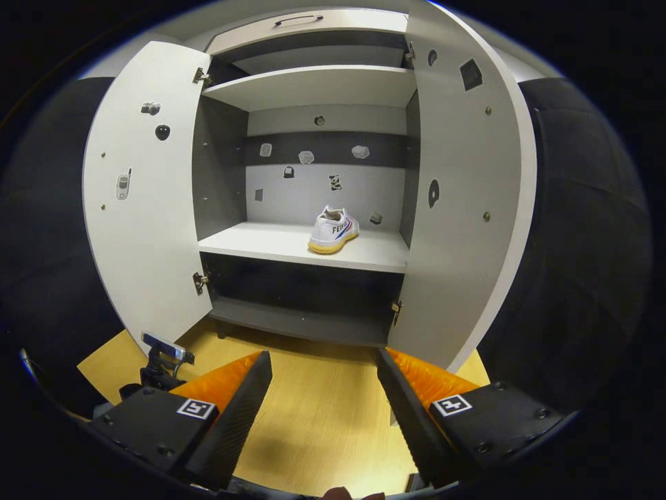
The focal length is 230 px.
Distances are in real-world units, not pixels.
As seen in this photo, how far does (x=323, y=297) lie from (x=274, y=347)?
0.732 ft

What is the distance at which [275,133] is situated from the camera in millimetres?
587

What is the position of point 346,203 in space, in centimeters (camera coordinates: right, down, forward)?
(4.1, -15.6, 64.0)

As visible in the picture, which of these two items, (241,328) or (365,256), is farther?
(241,328)

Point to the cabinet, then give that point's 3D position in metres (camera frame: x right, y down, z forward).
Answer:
(321, 124), at (-0.029, -0.421, 0.561)

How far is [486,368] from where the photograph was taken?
2.358 feet

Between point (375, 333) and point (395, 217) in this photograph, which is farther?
point (395, 217)

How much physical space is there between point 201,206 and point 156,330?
338mm

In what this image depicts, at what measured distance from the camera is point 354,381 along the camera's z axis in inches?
18.12

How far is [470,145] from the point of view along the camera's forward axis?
0.156 meters

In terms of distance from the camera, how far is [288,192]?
0.653 m

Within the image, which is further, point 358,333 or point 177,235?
point 358,333

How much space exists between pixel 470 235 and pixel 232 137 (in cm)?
64.7

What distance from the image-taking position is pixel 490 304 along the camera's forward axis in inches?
5.06

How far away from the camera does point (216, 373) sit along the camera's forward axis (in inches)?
3.84

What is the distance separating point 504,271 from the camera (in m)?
0.119

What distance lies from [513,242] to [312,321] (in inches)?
19.09

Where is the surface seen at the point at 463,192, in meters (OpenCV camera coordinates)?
(0.128, -0.064, 0.184)
